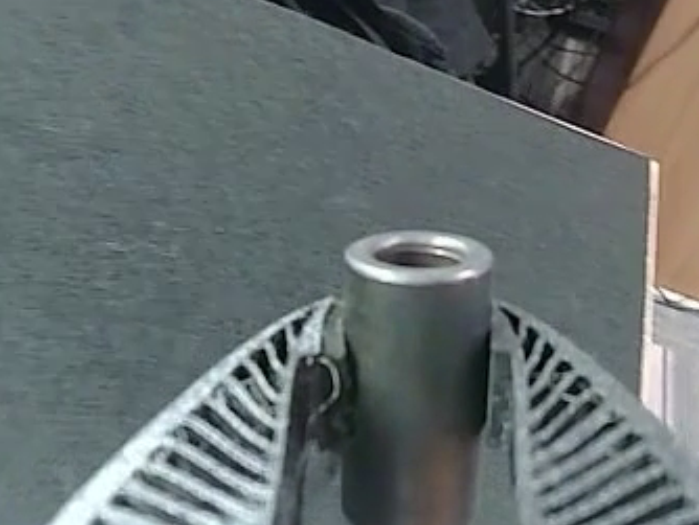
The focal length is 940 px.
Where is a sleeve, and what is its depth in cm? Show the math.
Location: (413, 404)
Edge pixels: (342, 379), (488, 391)
Size in pixels = sqrt((488 - 342)^2 + (391 - 379)^2) = 146 px
Physical size: about 2.0 cm
Distance = focal length * physical size / size in pixels = 940 * 2.0 / 146 = 12.9 cm
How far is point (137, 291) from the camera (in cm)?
26.9
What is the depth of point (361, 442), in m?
0.127
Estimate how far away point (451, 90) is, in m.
0.405
